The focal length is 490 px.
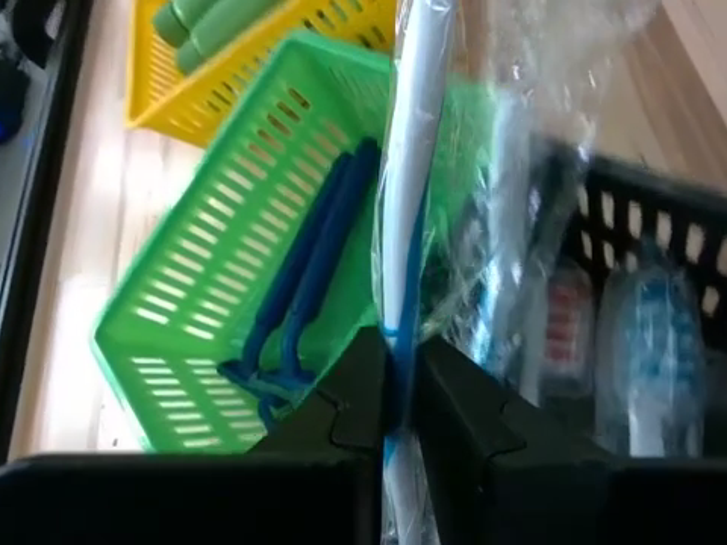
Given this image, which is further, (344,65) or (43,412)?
(43,412)

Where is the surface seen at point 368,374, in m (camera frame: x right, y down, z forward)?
(0.001, 0.017, 0.081)

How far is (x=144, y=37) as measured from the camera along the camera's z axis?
33.2 cm

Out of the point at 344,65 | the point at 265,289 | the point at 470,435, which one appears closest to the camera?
the point at 470,435

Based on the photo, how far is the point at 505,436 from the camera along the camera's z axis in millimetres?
62

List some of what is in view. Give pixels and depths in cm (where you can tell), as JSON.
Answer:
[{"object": "clear-wrapped slim stick", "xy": [411, 182]}, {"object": "green basket", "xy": [217, 256], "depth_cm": 23.0}, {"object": "black basket", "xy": [686, 256]}]

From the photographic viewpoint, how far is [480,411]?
0.07 metres

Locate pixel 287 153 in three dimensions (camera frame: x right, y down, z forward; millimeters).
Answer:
(-36, -56, 234)

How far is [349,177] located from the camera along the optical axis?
0.24m

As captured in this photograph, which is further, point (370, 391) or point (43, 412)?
point (43, 412)

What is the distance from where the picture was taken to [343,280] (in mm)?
234

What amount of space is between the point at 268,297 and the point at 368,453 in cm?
17.4

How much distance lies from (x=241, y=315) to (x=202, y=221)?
5.1 cm

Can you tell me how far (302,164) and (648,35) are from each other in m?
0.16

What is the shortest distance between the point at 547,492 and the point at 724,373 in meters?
0.13

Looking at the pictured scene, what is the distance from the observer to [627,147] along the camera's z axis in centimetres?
19.2

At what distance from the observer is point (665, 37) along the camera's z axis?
20.2 centimetres

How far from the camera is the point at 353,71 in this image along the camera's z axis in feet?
0.67
